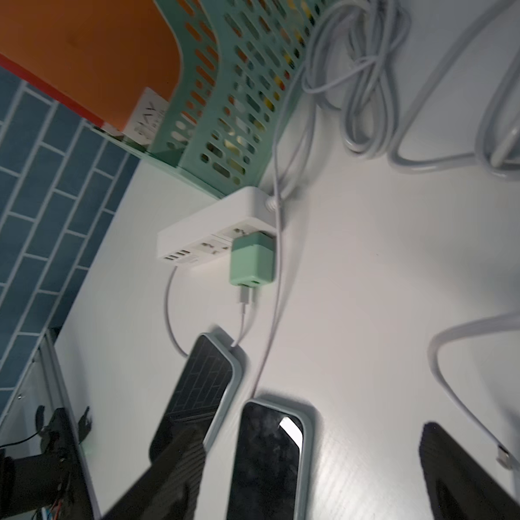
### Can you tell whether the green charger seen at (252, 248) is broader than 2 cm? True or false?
true

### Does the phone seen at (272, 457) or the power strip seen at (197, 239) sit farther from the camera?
power strip

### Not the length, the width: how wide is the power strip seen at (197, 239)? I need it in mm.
54

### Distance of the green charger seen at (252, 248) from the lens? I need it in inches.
10.8

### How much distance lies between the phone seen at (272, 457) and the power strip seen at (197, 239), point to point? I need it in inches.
7.8

